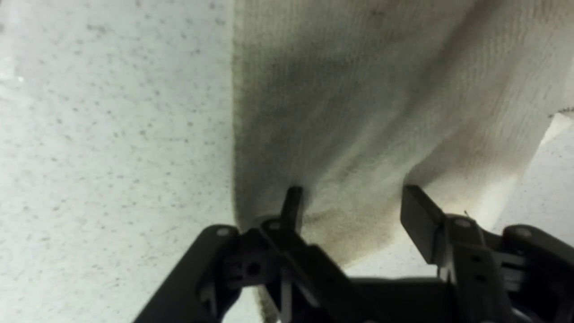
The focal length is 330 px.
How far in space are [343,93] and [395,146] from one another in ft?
0.146

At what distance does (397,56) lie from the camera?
12.8 cm

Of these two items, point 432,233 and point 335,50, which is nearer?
point 335,50

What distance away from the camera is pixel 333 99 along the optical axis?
5.13 inches

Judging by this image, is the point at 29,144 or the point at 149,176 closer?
the point at 29,144

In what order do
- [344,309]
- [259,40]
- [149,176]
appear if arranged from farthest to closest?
1. [149,176]
2. [259,40]
3. [344,309]

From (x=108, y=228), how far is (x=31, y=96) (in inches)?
2.50

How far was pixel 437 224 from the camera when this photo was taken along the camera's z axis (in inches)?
5.25

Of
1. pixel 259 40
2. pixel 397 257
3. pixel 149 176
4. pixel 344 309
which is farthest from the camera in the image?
pixel 397 257

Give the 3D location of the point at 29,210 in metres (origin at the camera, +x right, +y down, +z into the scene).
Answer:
(-0.098, 0.018, 0.125)

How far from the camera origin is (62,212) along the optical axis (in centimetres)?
13.0

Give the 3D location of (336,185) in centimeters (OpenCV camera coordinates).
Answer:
(2.4, 1.1, 16.3)

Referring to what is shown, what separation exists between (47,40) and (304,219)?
12.6cm

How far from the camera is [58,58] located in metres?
0.095

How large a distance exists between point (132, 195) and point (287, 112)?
71mm

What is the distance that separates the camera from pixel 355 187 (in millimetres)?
168

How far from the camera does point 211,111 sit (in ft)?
0.394

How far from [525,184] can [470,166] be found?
85mm

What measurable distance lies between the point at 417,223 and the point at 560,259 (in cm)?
5.8

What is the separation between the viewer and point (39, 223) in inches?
5.12

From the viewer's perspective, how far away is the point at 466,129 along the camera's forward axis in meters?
0.163

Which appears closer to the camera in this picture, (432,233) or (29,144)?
(29,144)

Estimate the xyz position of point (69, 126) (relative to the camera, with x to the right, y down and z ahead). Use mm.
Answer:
(-72, -12, 109)
